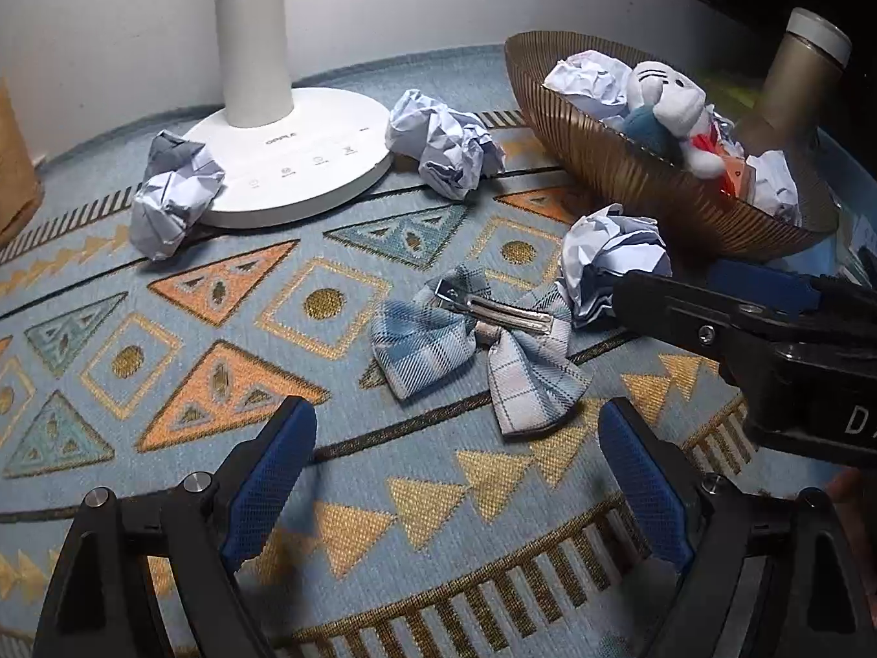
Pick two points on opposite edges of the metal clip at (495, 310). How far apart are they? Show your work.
Actual size ≈ 4.9 cm
Opposite edges: (434, 290), (551, 328)
Size in pixels = √((551 − 434)² + (328 − 290)²) = 123 px
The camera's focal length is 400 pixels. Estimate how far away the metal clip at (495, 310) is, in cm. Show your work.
Distance = focal length × actual size ÷ size in pixels = 400 × 4.9 ÷ 123 = 15.9 cm
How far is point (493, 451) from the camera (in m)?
0.136
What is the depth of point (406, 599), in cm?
9.8
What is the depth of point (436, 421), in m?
0.141
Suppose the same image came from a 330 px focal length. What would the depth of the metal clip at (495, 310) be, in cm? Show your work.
Distance = focal length × actual size ÷ size in pixels = 330 × 4.9 ÷ 123 = 13.1 cm
